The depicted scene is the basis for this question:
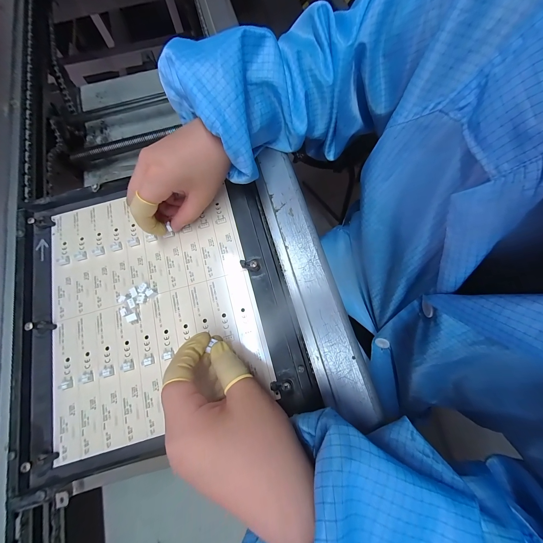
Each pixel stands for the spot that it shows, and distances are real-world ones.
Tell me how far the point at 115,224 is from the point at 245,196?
0.512 ft

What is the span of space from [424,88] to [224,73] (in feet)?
0.539

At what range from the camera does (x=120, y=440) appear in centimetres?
21.1

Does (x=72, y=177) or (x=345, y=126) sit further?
(x=72, y=177)

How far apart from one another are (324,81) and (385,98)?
0.222 feet

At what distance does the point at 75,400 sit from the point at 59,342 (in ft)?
0.200

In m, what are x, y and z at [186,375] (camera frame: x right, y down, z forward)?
(-0.056, 0.069, 0.155)

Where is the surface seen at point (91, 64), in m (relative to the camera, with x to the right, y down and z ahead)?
(-0.574, -0.658, 0.742)

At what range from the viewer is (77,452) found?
20.9 cm

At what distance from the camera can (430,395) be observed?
0.293 m

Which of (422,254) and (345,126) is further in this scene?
(345,126)

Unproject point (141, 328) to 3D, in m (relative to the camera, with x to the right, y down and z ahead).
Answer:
(-0.133, 0.058, 0.239)

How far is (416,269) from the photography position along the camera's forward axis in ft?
0.808

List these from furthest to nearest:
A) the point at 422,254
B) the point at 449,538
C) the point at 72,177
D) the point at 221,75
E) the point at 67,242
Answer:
the point at 72,177 > the point at 67,242 > the point at 422,254 > the point at 221,75 > the point at 449,538

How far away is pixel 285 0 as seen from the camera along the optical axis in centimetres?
143.6

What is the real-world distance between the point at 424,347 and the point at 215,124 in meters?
0.290

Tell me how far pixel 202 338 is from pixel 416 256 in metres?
0.221

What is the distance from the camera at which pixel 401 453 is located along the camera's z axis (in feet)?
0.545

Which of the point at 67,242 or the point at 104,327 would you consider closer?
the point at 104,327

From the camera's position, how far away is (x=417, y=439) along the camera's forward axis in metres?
0.164

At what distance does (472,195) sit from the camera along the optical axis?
0.170 m

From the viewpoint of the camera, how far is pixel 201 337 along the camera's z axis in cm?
18.6

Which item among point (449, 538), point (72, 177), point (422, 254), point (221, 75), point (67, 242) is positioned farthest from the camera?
point (72, 177)
